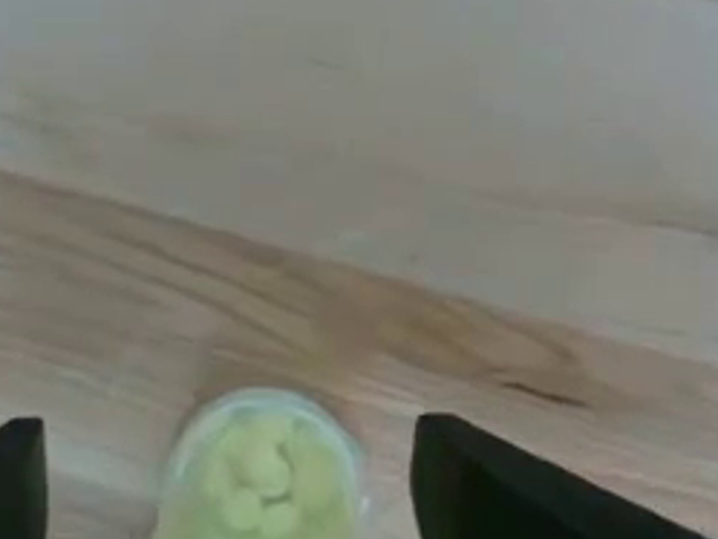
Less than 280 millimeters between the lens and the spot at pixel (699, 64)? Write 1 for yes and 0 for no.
1
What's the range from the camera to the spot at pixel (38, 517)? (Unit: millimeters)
About 94 millimeters
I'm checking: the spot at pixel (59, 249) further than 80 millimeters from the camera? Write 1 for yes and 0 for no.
1
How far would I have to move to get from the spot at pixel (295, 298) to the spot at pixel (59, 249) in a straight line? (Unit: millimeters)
About 34 millimeters
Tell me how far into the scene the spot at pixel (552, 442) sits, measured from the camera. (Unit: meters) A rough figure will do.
About 0.14 meters
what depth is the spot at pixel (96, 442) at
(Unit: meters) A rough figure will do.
About 0.14 meters
